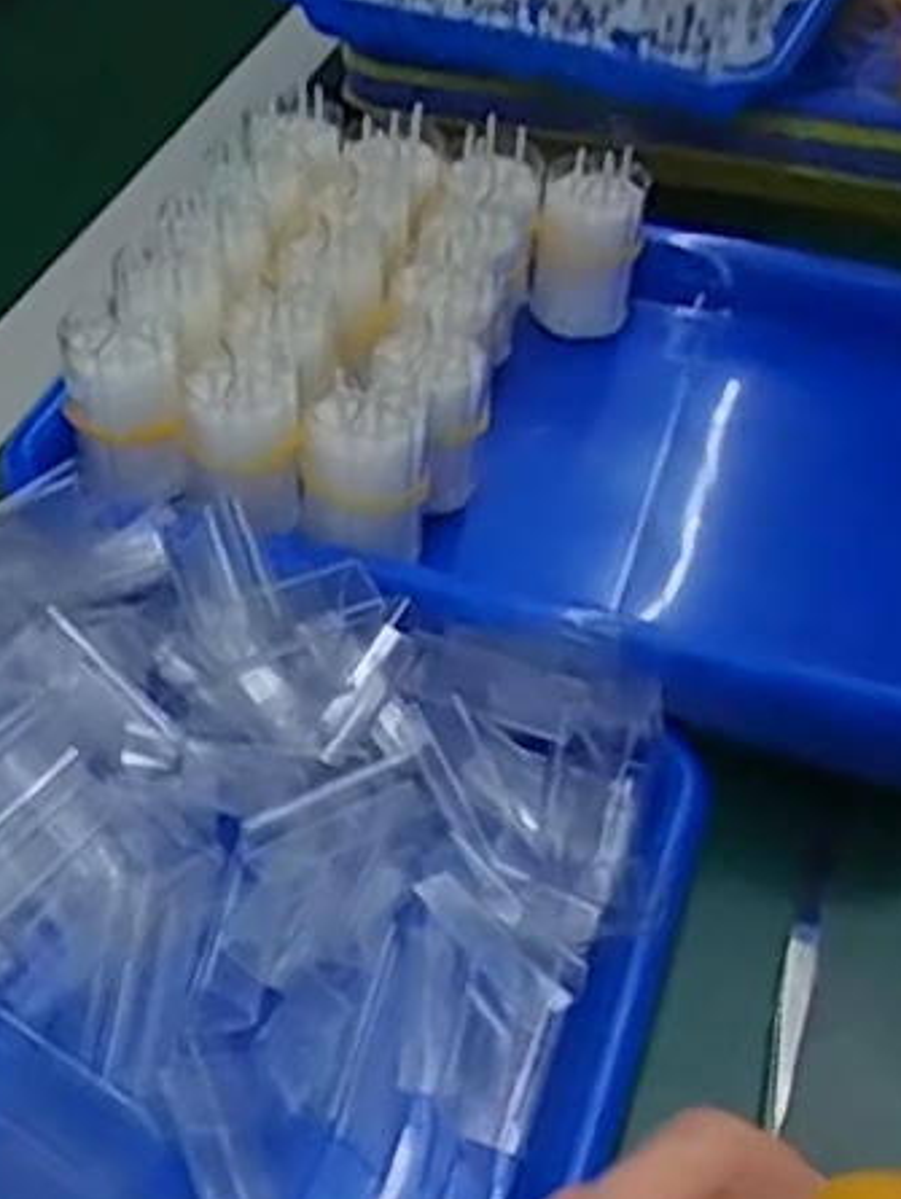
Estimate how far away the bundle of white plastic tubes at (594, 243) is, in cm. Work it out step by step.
Edge pixels: (599, 153), (574, 341)
True size ≈ 7.5 cm
Apparent size = √((599 - 574)² + (341 - 153)²) = 190 px
Focal length ≈ 1550 px
Distance from the camera = focal length · true size / apparent size = 1550 · 7.5 / 190 = 61.2 cm
